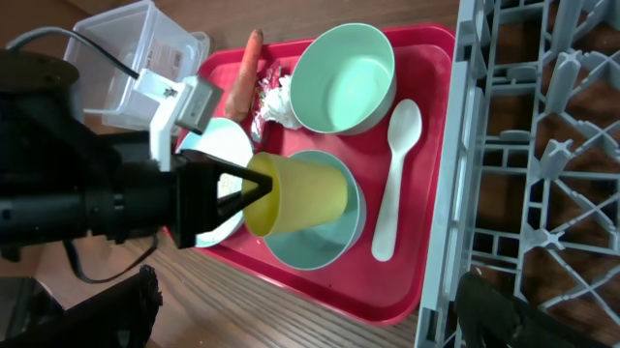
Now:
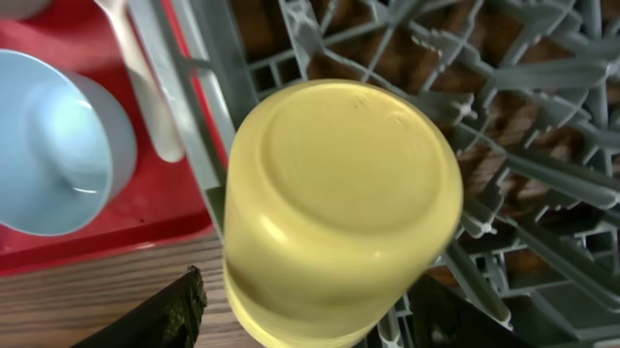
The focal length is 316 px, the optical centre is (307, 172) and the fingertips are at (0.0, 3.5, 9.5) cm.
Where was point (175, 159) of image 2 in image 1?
[383, 260]
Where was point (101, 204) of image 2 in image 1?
[329, 262]
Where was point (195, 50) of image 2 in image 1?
[454, 211]
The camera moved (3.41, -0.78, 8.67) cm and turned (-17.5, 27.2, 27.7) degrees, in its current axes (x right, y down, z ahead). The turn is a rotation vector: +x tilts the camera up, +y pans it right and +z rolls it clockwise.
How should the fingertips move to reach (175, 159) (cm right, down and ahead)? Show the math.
In image 1: (383, 260)
Lens distortion: small
Without the rotation = (383, 260) rotated by (17.5, -27.2, -27.7) degrees = (243, 155)
Parallax in x = 243 - 175 = 68 px
Pixels from centre = 243 - 307 = -64 px
Depth = (focal length * move right - pixels from centre * move ahead) / parallax = (316 * 3.41 - (-64) * 8.67) / 68 = (1077.56 - (-554.88)) / 68 = 1632.44 / 68 = 24.0 cm
Right of the camera = (x - centre x) * depth / focal length = (175 - 307) * 24.0 / 316 = -10.0 cm
Down from the camera = (y - centre y) * depth / focal length = (159 - 172) * 24.0 / 316 = -1.0 cm
From the fingertips = (right, down, depth) - fingertips = (-10.0, -1.0, 24.0) - (0.0, 3.5, 9.5) = (-10.0, -4.5, 14.5) cm
Between the fingers? no
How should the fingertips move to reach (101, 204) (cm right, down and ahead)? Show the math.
In image 1: (329, 262)
Lens distortion: small
Without the rotation = (329, 262) rotated by (17.5, -27.2, -27.7) degrees = (197, 184)
Parallax in x = 197 - 101 = 96 px
Pixels from centre = 197 - 307 = -110 px
Depth = (focal length * move right - pixels from centre * move ahead) / parallax = (316 * 3.41 - (-110) * 8.67) / 96 = (1077.56 - (-953.7)) / 96 = 2031.26 / 96 = 21.2 cm
Right of the camera: about -14.0 cm
Down from the camera: about 2.1 cm
From the fingertips = (right, down, depth) - fingertips = (-14.0, 2.1, 21.2) - (0.0, 3.5, 9.5) = (-14.0, -1.4, 11.7) cm
Between the fingers? no
